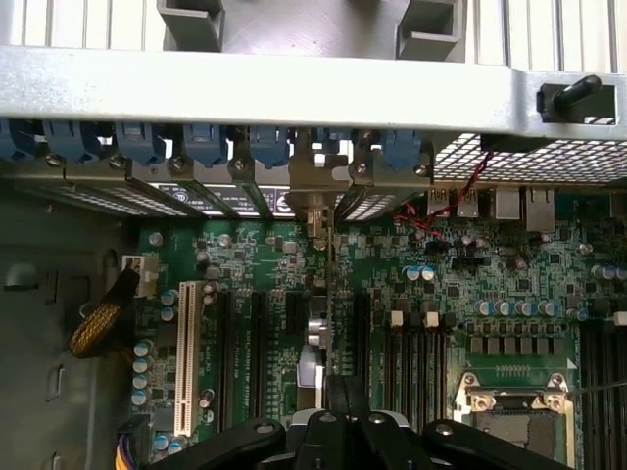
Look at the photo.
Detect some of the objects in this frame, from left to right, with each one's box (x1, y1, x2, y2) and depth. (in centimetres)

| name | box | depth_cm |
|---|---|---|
| blue plastic clip | [43, 120, 102, 163] | 11.4 |
| blue plastic clip | [115, 122, 167, 165] | 11.6 |
| blue capacitor | [153, 433, 169, 451] | 21.9 |
| blue capacitor | [161, 289, 178, 306] | 22.7 |
| white pci slot | [174, 281, 203, 437] | 22.1 |
| blue plastic clip | [183, 123, 228, 167] | 11.6 |
| black memory slot | [215, 293, 235, 433] | 22.8 |
| black memory slot | [249, 292, 268, 418] | 23.1 |
| blue plastic clip | [250, 126, 289, 169] | 11.6 |
| black memory slot | [354, 292, 371, 396] | 23.1 |
| blue plastic clip | [382, 129, 422, 171] | 11.7 |
| black memory slot | [384, 329, 397, 411] | 23.3 |
| black memory slot | [401, 328, 415, 426] | 23.3 |
| black memory slot | [414, 329, 430, 432] | 23.3 |
| black memory slot | [433, 331, 448, 419] | 23.3 |
| blue capacitor | [566, 308, 589, 321] | 23.5 |
| black memory slot | [580, 322, 627, 470] | 23.7 |

